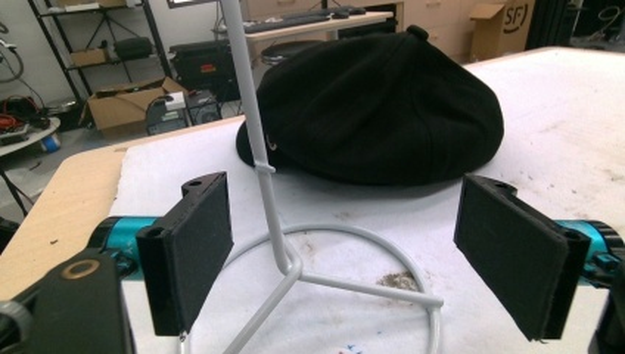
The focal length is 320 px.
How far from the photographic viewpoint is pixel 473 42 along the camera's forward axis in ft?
9.304

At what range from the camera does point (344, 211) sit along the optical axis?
254mm

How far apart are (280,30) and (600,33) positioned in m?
2.726

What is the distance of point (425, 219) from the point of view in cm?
23.5

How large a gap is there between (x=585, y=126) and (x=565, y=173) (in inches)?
4.50

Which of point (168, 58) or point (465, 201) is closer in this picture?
point (465, 201)

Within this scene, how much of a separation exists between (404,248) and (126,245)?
0.176 meters

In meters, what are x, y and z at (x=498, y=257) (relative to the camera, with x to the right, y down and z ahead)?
(0.050, 0.021, 0.085)

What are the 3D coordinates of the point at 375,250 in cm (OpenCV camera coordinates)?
(4.2, 4.9, 21.4)

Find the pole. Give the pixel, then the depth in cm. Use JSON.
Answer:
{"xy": [254, 126], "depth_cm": 12.7}

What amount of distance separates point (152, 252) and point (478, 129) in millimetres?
259

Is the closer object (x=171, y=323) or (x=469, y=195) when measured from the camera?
(x=171, y=323)

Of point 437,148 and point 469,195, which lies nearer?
point 469,195

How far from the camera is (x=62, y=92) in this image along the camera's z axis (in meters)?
2.639

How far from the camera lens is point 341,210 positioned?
0.837 ft

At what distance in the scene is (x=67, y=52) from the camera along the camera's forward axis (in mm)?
2629

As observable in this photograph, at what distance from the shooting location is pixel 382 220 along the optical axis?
0.786ft

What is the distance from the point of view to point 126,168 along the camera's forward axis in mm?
361
